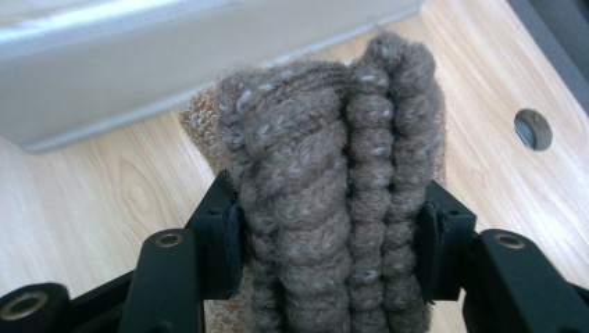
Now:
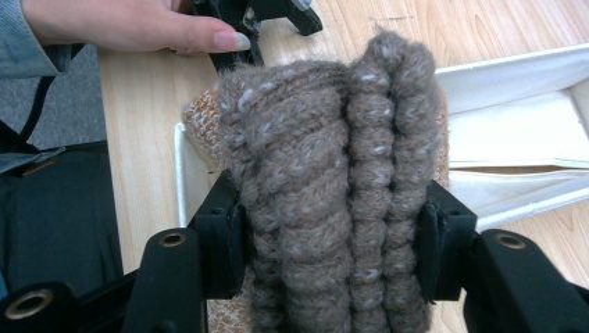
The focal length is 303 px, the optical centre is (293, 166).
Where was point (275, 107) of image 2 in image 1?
moved
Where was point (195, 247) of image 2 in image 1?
on the gripper
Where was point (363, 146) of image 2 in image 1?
moved
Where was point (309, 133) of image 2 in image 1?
moved
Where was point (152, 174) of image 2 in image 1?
out of view
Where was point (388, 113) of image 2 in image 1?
moved
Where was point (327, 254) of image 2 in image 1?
moved
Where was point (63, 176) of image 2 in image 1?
out of view
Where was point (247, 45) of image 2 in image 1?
out of view
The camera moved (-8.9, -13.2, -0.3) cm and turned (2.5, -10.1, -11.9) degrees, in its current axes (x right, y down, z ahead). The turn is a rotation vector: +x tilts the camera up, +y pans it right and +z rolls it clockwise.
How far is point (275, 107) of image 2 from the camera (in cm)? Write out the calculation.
In image 1: it moved, so can't triangulate
Depth: about 7.0 cm
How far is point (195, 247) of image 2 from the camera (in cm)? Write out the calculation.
In image 1: it moves with the camera, so can't triangulate
Depth: about 6.4 cm
